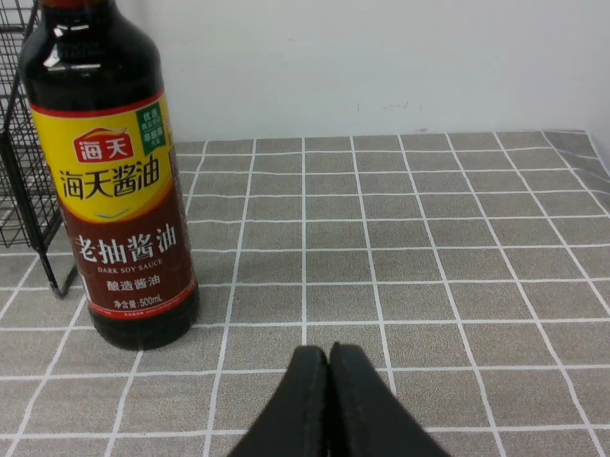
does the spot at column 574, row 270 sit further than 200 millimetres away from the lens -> Yes
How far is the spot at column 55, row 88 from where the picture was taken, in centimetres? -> 25.2 centimetres
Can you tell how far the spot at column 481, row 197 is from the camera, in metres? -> 0.490 metres
